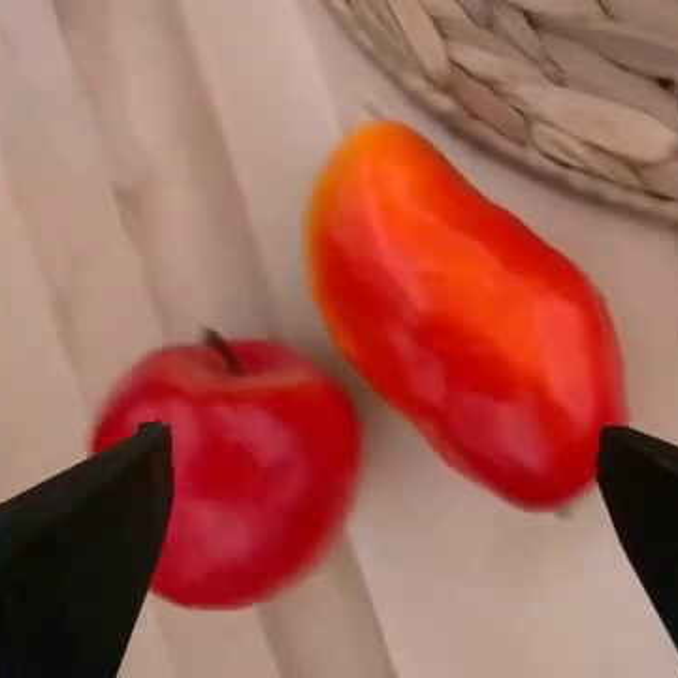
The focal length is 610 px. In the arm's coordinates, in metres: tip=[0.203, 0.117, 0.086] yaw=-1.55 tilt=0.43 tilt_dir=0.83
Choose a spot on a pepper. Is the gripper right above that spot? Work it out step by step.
Pepper: pixel (466, 317)
Going straight down, the gripper lands at: (442, 401)
Gap right in the picture ≈ 0.005 m
Gap up in the picture ≈ 0.022 m
Picture right, in the arm's axes = (cos(yaw), sin(yaw)) = (cos(-1.55), sin(-1.55)) = (0.021, -1.000)
Picture up, in the arm's axes = (-sin(yaw), cos(yaw)) = (1.000, 0.021)
Move = gap right × picture right + gap up × picture up = 0.005 × (0.021, -1.000) + 0.022 × (1.000, 0.021) = (0.022, -0.005) m
Target = tip + move = (0.203, 0.117) + (0.022, -0.005) = (0.225, 0.112) m
Length of the move = √(0.022² + (-0.005)²) = 0.023 m
Lined up (within 0.02 m)? 0.023 ≥ 0.02, so no
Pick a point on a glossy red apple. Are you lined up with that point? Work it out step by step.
Glossy red apple: pixel (257, 411)
Going straight down, the gripper lands at: (442, 401)
Gap right in the picture ≈ -0.048 m
Gap up in the picture ≈ -0.004 m
Picture right, in the arm's axes = (cos(yaw), sin(yaw)) = (cos(-1.55), sin(-1.55)) = (0.021, -1.000)
Picture up, in the arm's axes = (-sin(yaw), cos(yaw)) = (1.000, 0.021)
Move = gap right × picture right + gap up × picture up = -0.048 × (0.021, -1.000) + (-0.004) × (1.000, 0.021) = (-0.005, 0.048) m
Target = tip + move = (0.203, 0.117) + (-0.005, 0.048) = (0.198, 0.165) m
Length of the move = √((-0.005)² + 0.048²) = 0.048 m
Lined up (within 0.02 m)? 0.048 ≥ 0.02, so no
